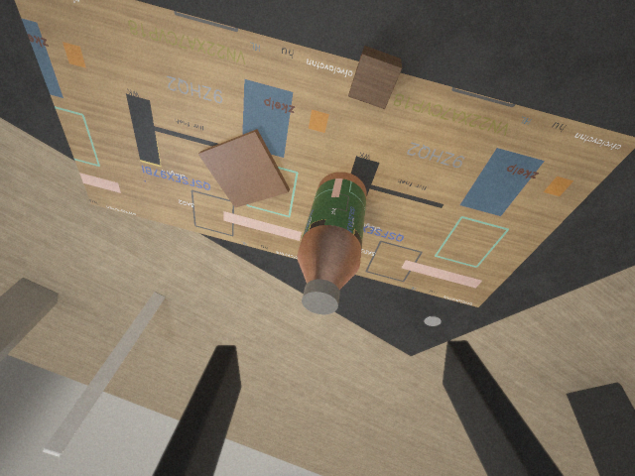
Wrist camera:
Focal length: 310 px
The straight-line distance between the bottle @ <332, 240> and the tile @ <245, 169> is 6.2 inches.
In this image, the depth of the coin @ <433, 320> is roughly 19.6 inches.
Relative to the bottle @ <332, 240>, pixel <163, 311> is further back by 75.8 inches.
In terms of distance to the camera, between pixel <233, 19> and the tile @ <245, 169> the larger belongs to the tile @ <245, 169>.
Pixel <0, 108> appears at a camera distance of 14.7 inches.
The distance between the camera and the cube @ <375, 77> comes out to 10.0 inches.
